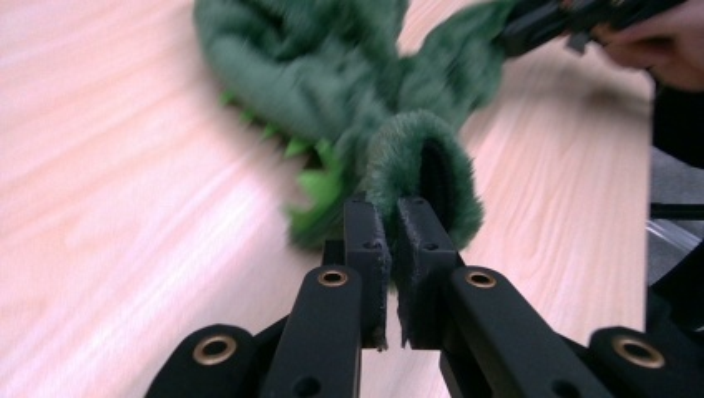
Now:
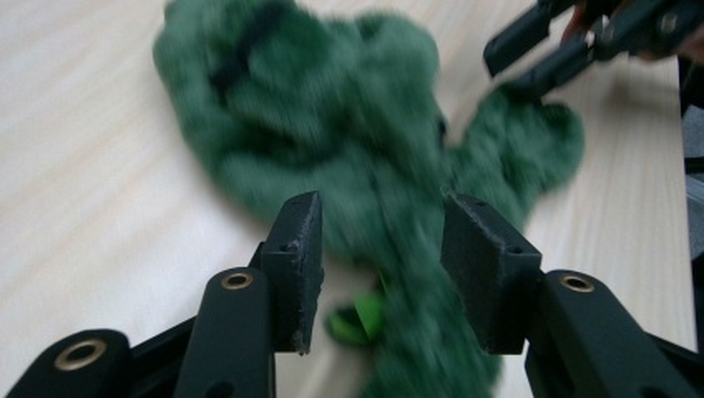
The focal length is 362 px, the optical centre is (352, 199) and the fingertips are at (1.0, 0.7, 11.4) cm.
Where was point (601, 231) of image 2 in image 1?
[568, 211]
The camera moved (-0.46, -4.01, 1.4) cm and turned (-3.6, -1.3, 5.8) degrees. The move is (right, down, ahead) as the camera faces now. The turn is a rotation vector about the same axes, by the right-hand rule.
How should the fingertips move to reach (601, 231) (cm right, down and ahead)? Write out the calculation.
Match in image 1: (568, 211)
Lens distortion: small
Without the rotation = (568, 211) rotated by (3.6, 1.3, -5.8) degrees = (579, 166)
Shift in y = 166 - 231 = -65 px
Pixels from centre = 166 - 199 = -33 px
Depth = (focal length * move down - pixels from centre * move ahead) / shift = (362 * (-4.01) - (-33) * 1.4) / (-65) = (-1451.62 - (-46.2)) / (-65) = -1405.42 / (-65) = 21.6 cm
Right of the camera: about 15.1 cm
Down from the camera: about 1.9 cm
From the fingertips = (right, down, depth) - fingertips = (15.1, 1.9, 21.6) - (1.0, 0.7, 11.4) = (14.1, 1.2, 10.2) cm
Between the fingers? no
